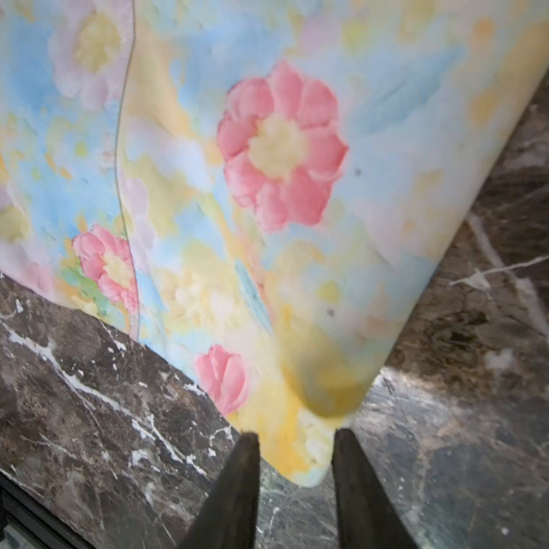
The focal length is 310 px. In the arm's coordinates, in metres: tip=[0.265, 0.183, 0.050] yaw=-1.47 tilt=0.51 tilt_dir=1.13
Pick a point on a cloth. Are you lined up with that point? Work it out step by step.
Cloth: at (216, 170)
Where the gripper would land: (335, 380)
Error right in the image ≈ -0.043 m
Error up in the image ≈ 0.080 m
Image right, in the arm's axes = (cos(yaw), sin(yaw)) = (cos(-1.47), sin(-1.47)) = (0.101, -0.995)
Image up, in the arm's axes = (-sin(yaw), cos(yaw)) = (0.995, 0.101)
Move = error right × image right + error up × image up = -0.043 × (0.101, -0.995) + 0.080 × (0.995, 0.101) = (0.075, 0.051) m
New position = tip + move = (0.265, 0.183) + (0.075, 0.051) = (0.340, 0.234) m
Distance to move = √(0.075² + 0.051²) = 0.091 m
Lined up (within 0.02 m)? 0.091 ≥ 0.02, so no
